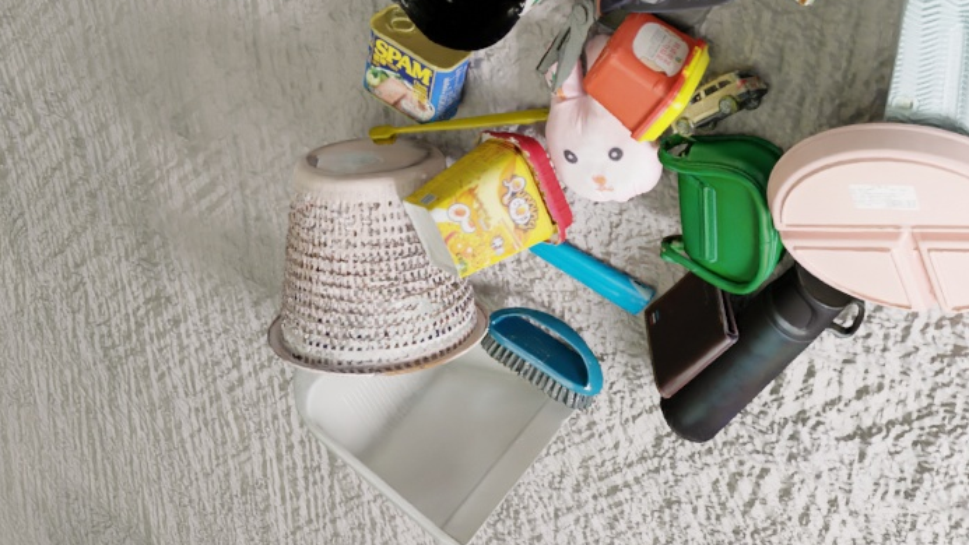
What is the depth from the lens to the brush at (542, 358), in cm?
134.5
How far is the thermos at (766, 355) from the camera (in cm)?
118.4
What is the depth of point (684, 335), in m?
1.197
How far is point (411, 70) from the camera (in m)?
1.224
